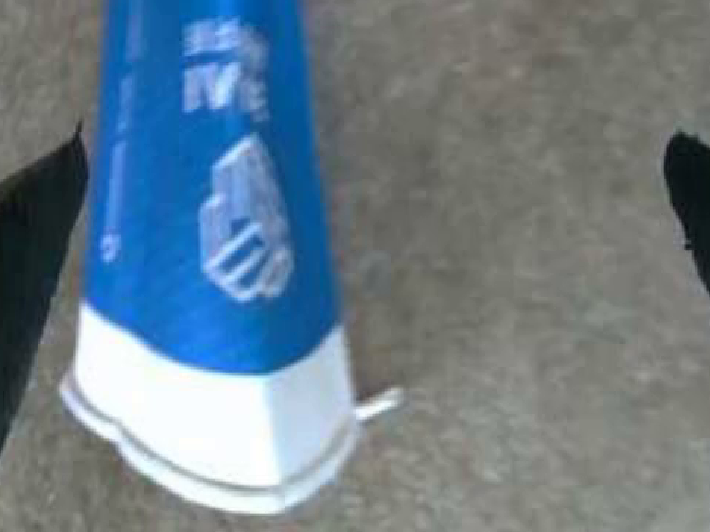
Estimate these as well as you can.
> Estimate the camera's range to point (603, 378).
19.2 centimeters
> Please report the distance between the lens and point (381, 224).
20.2 centimeters
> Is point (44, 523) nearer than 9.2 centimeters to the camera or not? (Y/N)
N
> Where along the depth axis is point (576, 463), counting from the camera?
19.3 centimeters
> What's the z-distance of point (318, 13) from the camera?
20.6 centimeters
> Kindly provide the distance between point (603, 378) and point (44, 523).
16.4 centimeters
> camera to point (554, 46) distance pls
19.4 centimeters
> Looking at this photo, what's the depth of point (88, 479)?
21.4 centimeters
